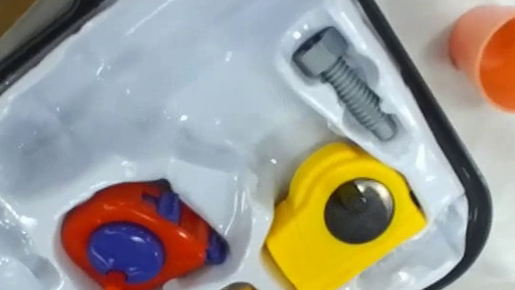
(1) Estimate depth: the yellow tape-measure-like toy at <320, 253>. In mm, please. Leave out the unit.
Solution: 297
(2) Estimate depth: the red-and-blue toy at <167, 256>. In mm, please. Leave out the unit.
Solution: 309
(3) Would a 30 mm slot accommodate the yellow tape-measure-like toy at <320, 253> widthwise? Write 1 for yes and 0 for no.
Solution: 0
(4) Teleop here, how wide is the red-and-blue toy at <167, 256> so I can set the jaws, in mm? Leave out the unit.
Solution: 59
